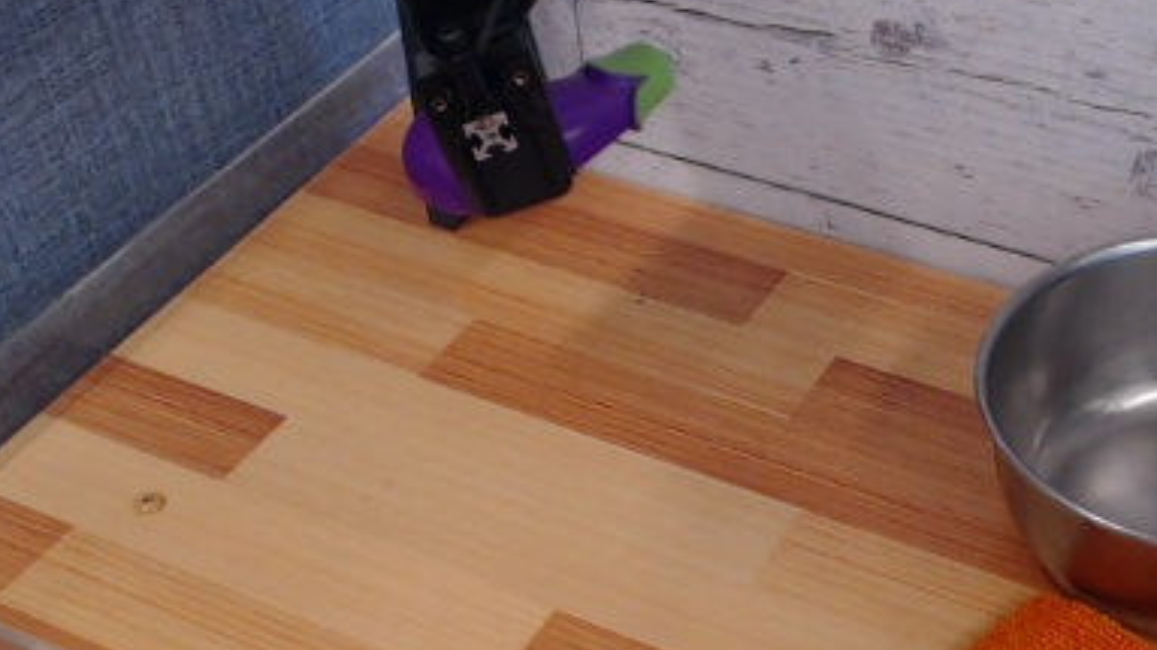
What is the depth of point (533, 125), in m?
0.443
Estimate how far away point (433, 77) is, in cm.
42.8
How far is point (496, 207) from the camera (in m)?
0.468
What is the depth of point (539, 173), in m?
0.465
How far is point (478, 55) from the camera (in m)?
0.409
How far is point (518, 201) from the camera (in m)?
0.470
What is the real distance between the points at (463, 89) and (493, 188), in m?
0.051
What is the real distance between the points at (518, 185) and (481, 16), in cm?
6.0
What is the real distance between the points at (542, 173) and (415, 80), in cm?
4.5
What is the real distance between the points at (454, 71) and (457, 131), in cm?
3.2
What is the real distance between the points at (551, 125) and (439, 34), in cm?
4.2
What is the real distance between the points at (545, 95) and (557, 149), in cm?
1.7
